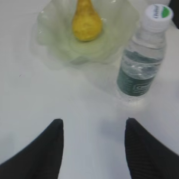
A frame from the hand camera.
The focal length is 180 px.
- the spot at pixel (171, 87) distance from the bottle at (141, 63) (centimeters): 14.0
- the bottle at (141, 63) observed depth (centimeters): 24.8
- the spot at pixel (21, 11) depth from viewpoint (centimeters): 48.9
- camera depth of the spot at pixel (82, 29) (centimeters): 38.0
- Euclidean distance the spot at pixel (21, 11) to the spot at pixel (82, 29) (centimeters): 21.6
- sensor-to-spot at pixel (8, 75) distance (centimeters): 38.5
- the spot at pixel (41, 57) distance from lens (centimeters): 40.4
